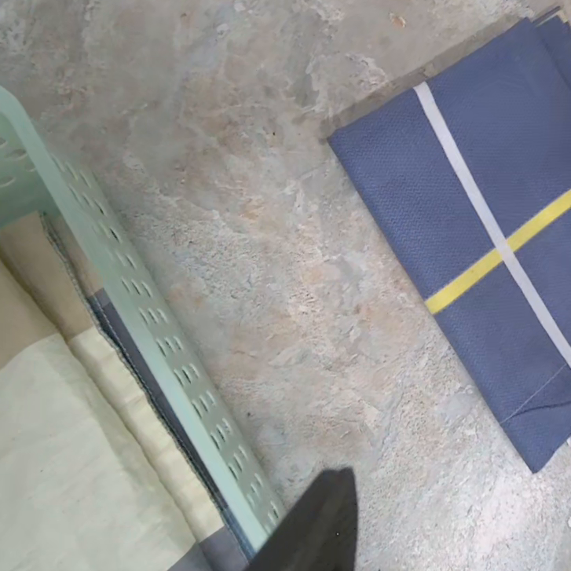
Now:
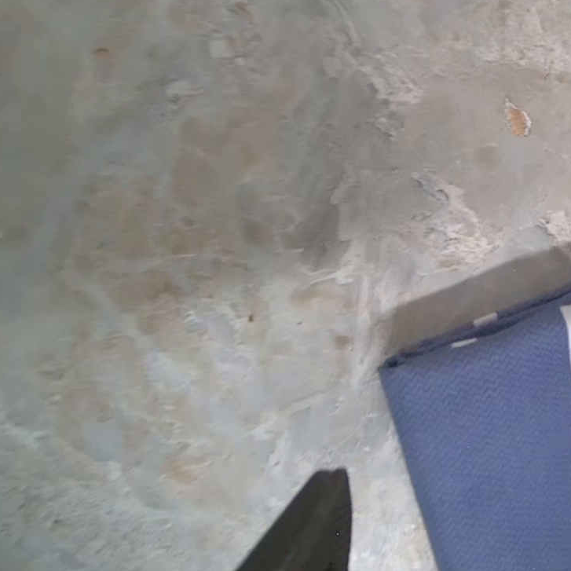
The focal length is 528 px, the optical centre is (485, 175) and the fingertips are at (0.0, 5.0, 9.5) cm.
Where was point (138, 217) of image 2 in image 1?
[211, 89]
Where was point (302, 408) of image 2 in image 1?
[307, 177]
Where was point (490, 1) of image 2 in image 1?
out of view
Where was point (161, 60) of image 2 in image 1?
[212, 15]
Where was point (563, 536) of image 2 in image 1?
[446, 202]
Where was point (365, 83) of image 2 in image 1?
[314, 13]
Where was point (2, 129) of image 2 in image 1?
[142, 56]
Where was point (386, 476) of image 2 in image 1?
[358, 209]
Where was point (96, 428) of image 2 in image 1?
[204, 194]
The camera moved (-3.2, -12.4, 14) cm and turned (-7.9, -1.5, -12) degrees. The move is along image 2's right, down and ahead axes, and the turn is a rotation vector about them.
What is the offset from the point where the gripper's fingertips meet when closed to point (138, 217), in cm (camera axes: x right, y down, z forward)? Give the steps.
Match in image 1: (211, 89)
Lens distortion: small
With the camera's turn undone = (211, 89) rotated by (7.9, 1.5, 12) degrees = (250, -42)
Disparity in y = -42 - 217 = -259 px
Pixels from centre = -42 - 175 = -217 px
Depth = (focal length · move down - pixels from centre · move ahead) / disparity = (528 · (-12.4) - (-217) · 14) / (-259) = (-6547.2 - (-3038)) / (-259) = -3509.2 / (-259) = 13.5 cm
Right of the camera = (x - centre x) · depth / focal length = (138 - 485) · 13.5 / 528 = -8.9 cm
Down from the camera = (y - centre y) · depth / focal length = (217 - 175) · 13.5 / 528 = 1.1 cm
Offset = (right, down, depth) - fingertips = (-8.9, 1.1, 13.5) - (0.0, 5.0, 9.5) = (-8.9, -3.9, 4.0) cm
Is that point where the fingertips would close? no
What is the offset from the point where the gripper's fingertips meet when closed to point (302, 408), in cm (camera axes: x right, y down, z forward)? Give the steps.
Match in image 1: (307, 177)
Lens distortion: small
With the camera's turn undone = (307, 177) rotated by (7.9, 1.5, 12) degrees = (331, 69)
Disparity in y = 69 - 408 = -339 px
Pixels from centre = 69 - 175 = -106 px
Depth = (focal length · move down - pixels from centre · move ahead) / disparity = (528 · (-12.4) - (-106) · 14) / (-339) = (-6547.2 - (-1484)) / (-339) = -5063.2 / (-339) = 14.9 cm
Right of the camera ≈ -5.2 cm
Down from the camera ≈ 6.2 cm
Offset = (right, down, depth) - fingertips = (-5.2, 6.2, 14.9) - (0.0, 5.0, 9.5) = (-5.2, 1.2, 5.4) cm
Is that point where the fingertips would close? no
